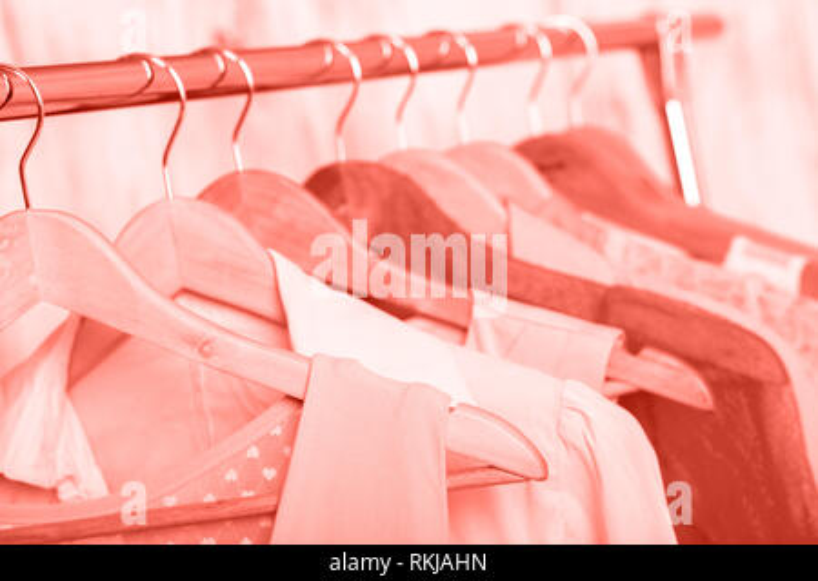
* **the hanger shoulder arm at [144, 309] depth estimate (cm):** 87.7
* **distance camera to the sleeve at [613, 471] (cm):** 88.4
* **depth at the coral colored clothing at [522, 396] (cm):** 90.5
